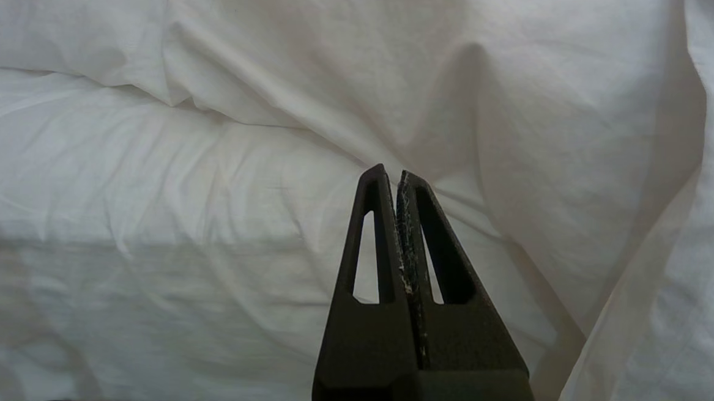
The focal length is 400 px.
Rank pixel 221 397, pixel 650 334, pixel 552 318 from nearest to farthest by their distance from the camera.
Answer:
1. pixel 650 334
2. pixel 552 318
3. pixel 221 397

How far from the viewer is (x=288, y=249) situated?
0.29 metres

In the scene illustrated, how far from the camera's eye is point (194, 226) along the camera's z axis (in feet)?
0.96

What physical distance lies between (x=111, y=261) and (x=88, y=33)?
0.24 metres

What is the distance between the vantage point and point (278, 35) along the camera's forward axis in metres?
0.28

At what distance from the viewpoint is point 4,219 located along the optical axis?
0.32 m

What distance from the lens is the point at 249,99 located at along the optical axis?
1.039 ft

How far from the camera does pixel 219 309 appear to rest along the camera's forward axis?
0.32 m

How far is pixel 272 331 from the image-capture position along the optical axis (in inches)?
12.64

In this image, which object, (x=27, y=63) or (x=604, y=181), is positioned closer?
(x=604, y=181)

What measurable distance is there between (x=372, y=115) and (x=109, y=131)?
0.24 metres

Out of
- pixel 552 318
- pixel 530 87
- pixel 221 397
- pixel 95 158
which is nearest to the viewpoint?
pixel 530 87

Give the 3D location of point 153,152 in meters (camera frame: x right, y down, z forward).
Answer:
(-0.167, -0.039, 0.327)

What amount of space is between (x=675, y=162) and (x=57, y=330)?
0.48 m

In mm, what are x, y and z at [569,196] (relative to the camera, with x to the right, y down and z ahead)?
(107, -2, 195)

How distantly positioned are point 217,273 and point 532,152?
235 millimetres

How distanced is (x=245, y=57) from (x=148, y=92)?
129mm

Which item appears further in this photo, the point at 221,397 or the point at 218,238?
the point at 221,397

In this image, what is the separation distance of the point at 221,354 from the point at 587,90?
34.7cm

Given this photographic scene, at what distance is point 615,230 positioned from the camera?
0.19m

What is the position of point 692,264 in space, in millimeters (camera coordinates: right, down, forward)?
(122, 23, 139)

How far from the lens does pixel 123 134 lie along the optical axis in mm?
342

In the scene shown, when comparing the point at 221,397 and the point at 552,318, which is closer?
the point at 552,318
